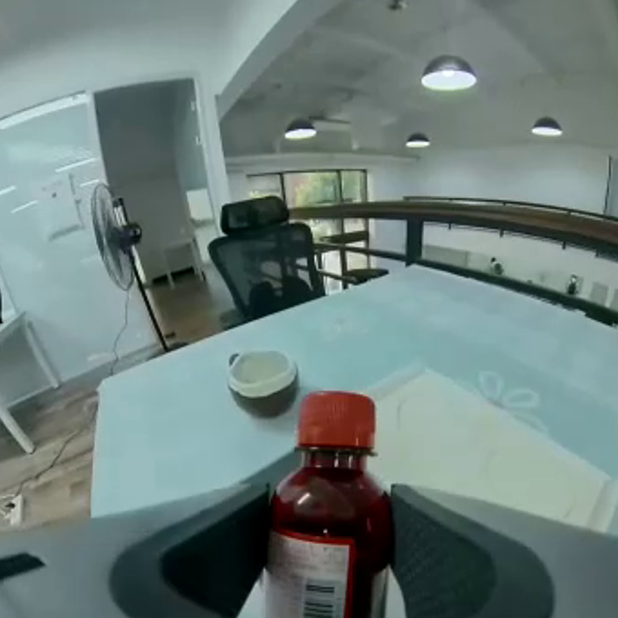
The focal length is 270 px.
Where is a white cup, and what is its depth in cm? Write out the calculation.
Pixel: (262, 380)
Endpoints: (228, 383), (297, 383)
Apparent size = 297 - 228 = 69 px
Physical size ≈ 9.3 cm
Depth = focal length * physical size / apparent size = 270 * 9.3 / 69 = 36.4 cm
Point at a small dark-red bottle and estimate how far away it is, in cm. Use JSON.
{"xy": [326, 578], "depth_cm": 7.7}
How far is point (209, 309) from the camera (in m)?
3.11
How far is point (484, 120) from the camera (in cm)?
425.7
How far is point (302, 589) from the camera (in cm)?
7.7
